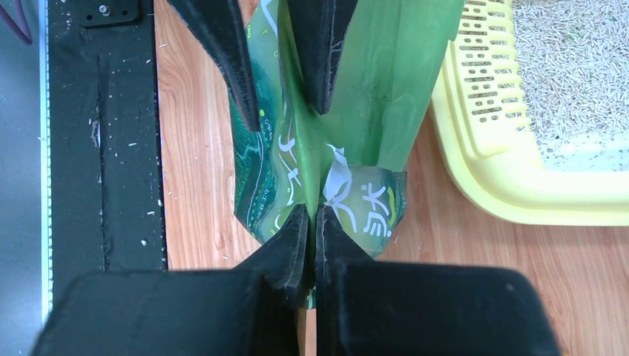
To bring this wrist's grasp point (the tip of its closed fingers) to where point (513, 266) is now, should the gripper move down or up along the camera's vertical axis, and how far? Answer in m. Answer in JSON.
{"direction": "down", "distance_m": 0.072}

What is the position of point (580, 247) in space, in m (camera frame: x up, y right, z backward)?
(-0.071, 0.267, -0.313)

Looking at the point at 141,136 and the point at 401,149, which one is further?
the point at 141,136

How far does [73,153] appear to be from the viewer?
339 millimetres

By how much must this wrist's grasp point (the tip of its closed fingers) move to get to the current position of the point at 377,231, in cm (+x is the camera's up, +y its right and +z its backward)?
(-1.1, 4.1, -1.7)

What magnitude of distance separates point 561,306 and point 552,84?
22.3 centimetres

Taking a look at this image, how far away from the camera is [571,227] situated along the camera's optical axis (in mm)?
315

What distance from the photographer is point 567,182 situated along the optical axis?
218 mm

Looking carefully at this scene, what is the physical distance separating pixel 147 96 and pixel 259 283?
368mm

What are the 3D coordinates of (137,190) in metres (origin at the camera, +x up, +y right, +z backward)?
(-0.015, -0.184, -0.335)

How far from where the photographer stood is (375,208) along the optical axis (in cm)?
16.3

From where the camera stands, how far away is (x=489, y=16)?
25.2 cm

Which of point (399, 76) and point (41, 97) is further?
point (41, 97)

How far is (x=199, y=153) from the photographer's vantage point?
0.340 metres

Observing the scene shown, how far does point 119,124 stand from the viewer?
13.54 inches

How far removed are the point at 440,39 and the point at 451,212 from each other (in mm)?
228

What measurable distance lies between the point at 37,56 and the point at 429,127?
44.1 centimetres

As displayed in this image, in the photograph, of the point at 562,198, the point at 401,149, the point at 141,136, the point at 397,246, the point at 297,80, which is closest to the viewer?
the point at 297,80

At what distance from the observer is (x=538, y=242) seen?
31.5cm

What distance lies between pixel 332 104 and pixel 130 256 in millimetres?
295

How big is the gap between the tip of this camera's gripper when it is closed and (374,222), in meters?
0.042

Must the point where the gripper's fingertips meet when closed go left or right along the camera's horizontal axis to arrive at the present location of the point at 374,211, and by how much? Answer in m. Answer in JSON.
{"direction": "right", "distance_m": 0.038}

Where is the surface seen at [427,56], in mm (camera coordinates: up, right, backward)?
(51, 50, -136)

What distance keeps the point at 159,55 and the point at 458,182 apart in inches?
13.15

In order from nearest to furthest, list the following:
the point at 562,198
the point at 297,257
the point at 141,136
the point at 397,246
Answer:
the point at 297,257 → the point at 562,198 → the point at 397,246 → the point at 141,136

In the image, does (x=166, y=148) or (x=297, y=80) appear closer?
(x=297, y=80)

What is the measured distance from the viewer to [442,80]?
251mm
